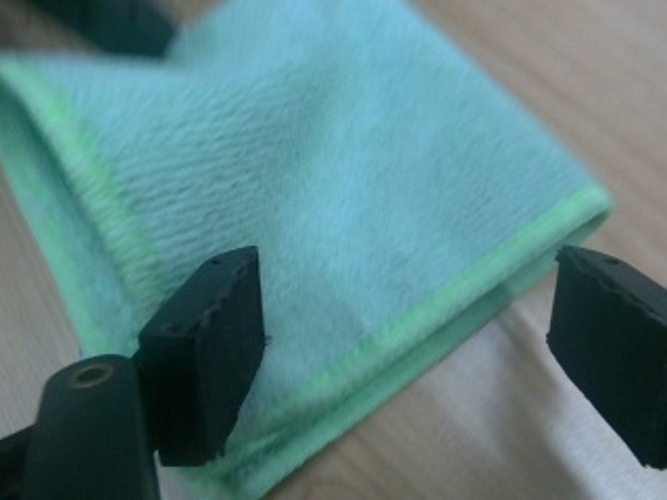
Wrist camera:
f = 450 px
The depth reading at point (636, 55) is fifteen centimetres.
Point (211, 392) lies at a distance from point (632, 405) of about seven centimetres.
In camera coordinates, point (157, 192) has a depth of nine centimetres.
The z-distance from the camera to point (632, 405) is seven centimetres.
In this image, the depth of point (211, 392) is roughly seven centimetres.
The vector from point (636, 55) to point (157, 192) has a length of sixteen centimetres.
